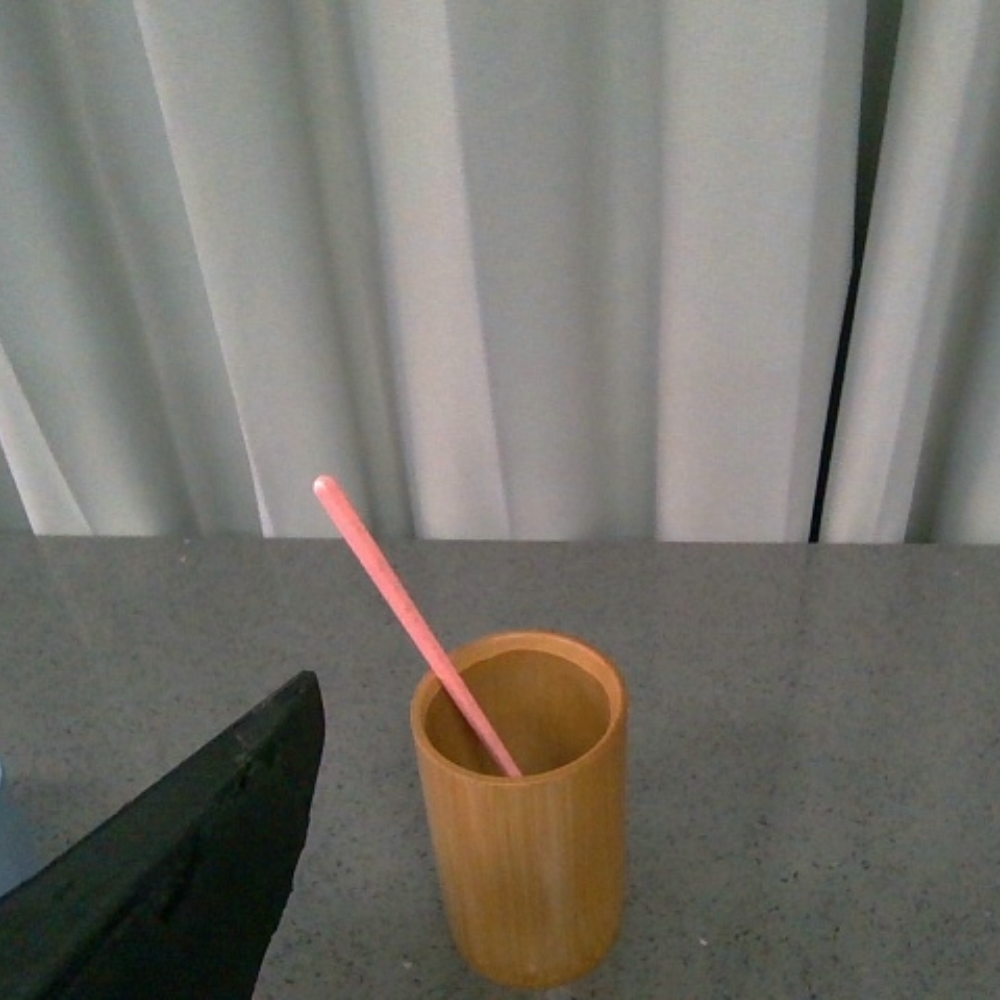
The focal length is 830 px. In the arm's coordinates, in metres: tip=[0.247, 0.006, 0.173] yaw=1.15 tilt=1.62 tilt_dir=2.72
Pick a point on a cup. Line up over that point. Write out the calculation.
Cup: pixel (530, 848)
Going straight down, the gripper lands: below the image
Error right in the image ≈ -0.030 m
Error up in the image ≈ 0.127 m
Image right, in the arm's axes = (cos(yaw), sin(yaw)) = (cos(1.15), sin(1.15)) = (0.408, 0.913)
Image up, in the arm's axes = (-sin(yaw), cos(yaw)) = (-0.913, 0.408)
Move = error right × image right + error up × image up = -0.030 × (0.408, 0.913) + 0.127 × (-0.913, 0.408) = (-0.128, 0.024) m
New position = tip + move = (0.247, 0.006) + (-0.128, 0.024) = (0.119, 0.030) m
Length of the move = √((-0.128)² + 0.024²) = 0.130 m
Already lined up (within 0.02 m)? 0.130 ≥ 0.02, so no
